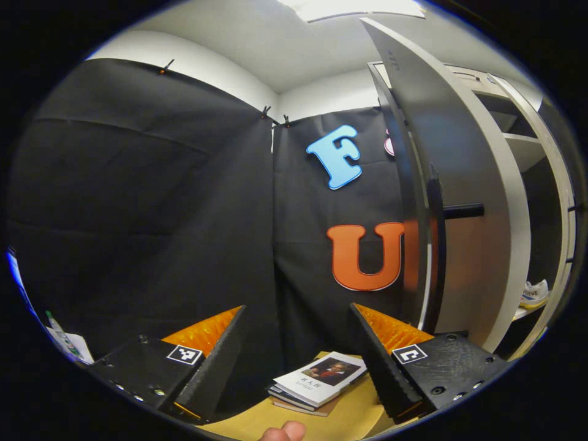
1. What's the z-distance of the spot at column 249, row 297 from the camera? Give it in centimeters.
72.1 centimeters.
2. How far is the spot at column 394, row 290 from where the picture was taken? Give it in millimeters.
654 millimeters.
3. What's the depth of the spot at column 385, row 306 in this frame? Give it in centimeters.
65.9 centimeters.
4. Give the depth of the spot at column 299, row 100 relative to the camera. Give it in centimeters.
138.5 centimeters.
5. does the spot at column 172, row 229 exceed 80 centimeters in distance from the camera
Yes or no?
No.
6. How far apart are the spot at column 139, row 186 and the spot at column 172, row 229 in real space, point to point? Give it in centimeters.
19.4 centimeters.
